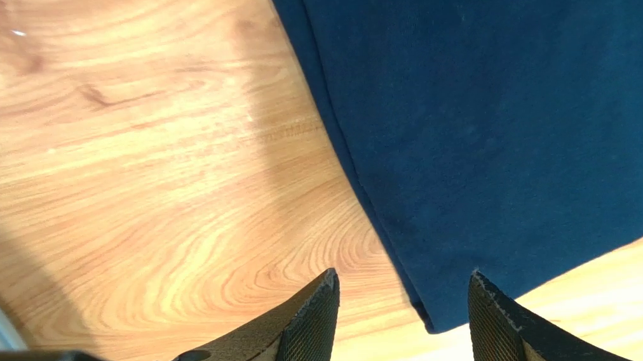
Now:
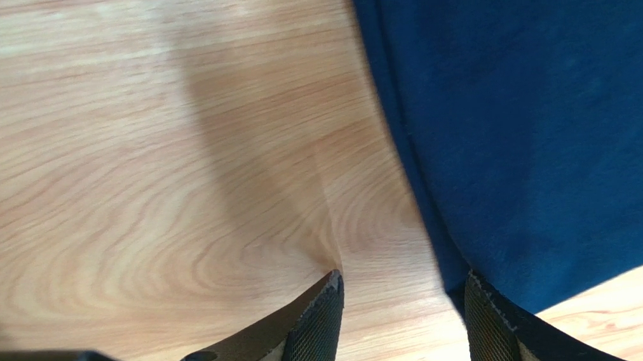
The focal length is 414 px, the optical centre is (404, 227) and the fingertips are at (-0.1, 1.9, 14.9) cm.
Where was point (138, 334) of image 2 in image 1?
[183, 342]
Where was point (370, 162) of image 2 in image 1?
[341, 207]
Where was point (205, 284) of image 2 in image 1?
[230, 302]
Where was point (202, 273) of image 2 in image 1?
[228, 294]
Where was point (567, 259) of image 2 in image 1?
[500, 271]
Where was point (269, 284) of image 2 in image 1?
[275, 301]
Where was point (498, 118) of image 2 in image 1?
[430, 171]
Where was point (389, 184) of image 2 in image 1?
[356, 222]
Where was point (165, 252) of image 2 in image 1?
[203, 278]
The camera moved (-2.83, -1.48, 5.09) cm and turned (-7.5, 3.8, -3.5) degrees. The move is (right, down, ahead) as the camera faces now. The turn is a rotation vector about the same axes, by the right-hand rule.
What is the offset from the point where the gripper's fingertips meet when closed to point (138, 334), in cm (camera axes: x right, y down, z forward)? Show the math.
In image 1: (183, 342)
Lens distortion: small
Corrected for the turn = (183, 342) rotated by (7.5, -3.8, 3.5) degrees = (148, 274)
Parallax in y = 274 - 334 = -60 px
Pixels from centre = 274 - 227 = 47 px
Depth = (focal length × move down - pixels from centre × move ahead) / parallax = (414 × (-1.48) - 47 × 5.09) / (-60) = (-612.72 - 239.23) / (-60) = -851.95 / (-60) = 14.2 cm
Right of the camera = (x - centre x) × depth / focal length = (138 - 404) × 14.2 / 414 = -9.1 cm
Down from the camera = (y - centre y) × depth / focal length = (334 - 227) × 14.2 / 414 = 3.7 cm
Offset = (right, down, depth) - fingertips = (-9.1, 3.7, 14.2) - (-0.1, 1.9, 14.9) = (-9.0, 1.8, -0.7) cm
Would the fingertips close on that exact spot? no
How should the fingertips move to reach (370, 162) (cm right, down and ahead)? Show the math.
In image 1: (341, 207)
Lens distortion: small
Corrected for the turn = (341, 207) rotated by (7.5, -3.8, 3.5) degrees = (314, 147)
Parallax in x = 314 - 370 = -56 px
Pixels from centre = 314 - 404 = -90 px
Depth = (focal length × move right - pixels from centre × move ahead) / parallax = (414 × (-2.83) - (-90) × 5.09) / (-56) = (-1171.62 - (-458.1)) / (-56) = -713.52 / (-56) = 12.7 cm
Right of the camera = (x - centre x) × depth / focal length = (370 - 404) × 12.7 / 414 = -1.0 cm
Down from the camera = (y - centre y) × depth / focal length = (162 - 227) × 12.7 / 414 = -2.0 cm
Offset = (right, down, depth) - fingertips = (-1.0, -2.0, 12.7) - (-0.1, 1.9, 14.9) = (-0.9, -3.9, -2.2) cm
Would the fingertips close on that exact spot? no
